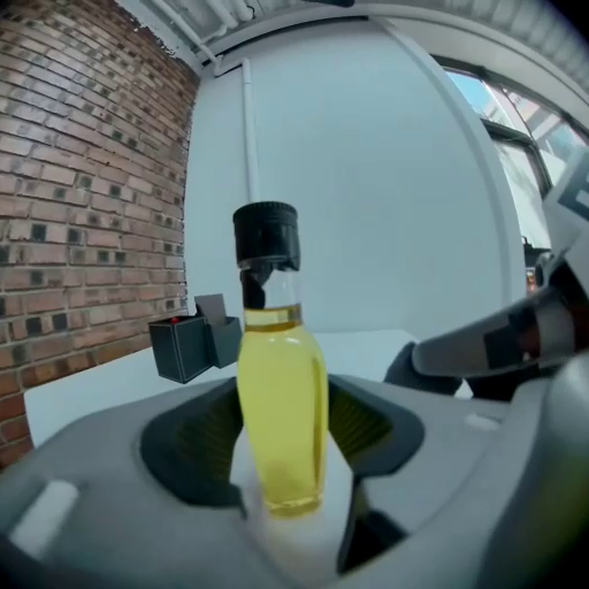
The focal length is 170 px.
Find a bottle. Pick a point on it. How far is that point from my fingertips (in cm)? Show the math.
Where the fingertips would meet: at (286, 370), depth: about 11.0 cm
Bottle: at (282, 373), depth: about 8.0 cm
Ahead = object depth - fingertip depth = 8.0 - 11.0 = -3.0 cm
Right of the fingertips: about -0.4 cm
Down from the fingertips: about -1.3 cm
Total distance = sqrt(ahead^2 + right^2 + down^2) = sqrt((-3.0)^2 + (-0.4)^2 + (-1.3)^2) = 3.3 cm
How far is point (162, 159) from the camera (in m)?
0.577
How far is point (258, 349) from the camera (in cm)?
8.3
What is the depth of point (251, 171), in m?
0.575
